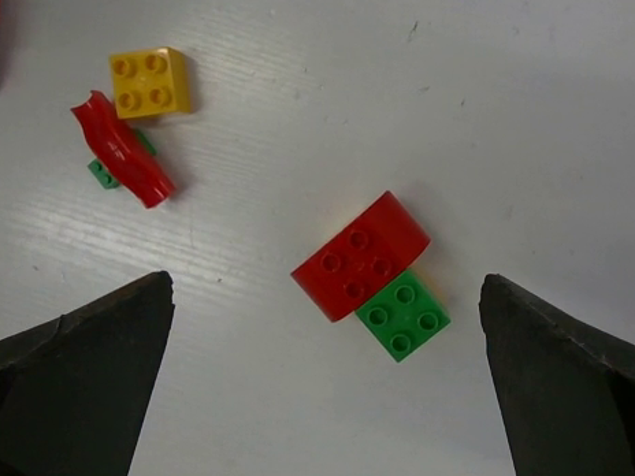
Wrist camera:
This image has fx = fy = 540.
I'd like to know the width of the yellow lego at (151, 85). (Unit: millimeters)
Answer:
35
Tell me how far it is between the yellow lego at (151, 85) and the red curved lego at (111, 140). (Unit: millimeters)
Answer:
33
How wide does the hand have to open to take the red curved lego at (111, 140), in millimeters?
Answer:
20
For the green brick at (404, 316), is its width over 53 mm?
Answer:
No.
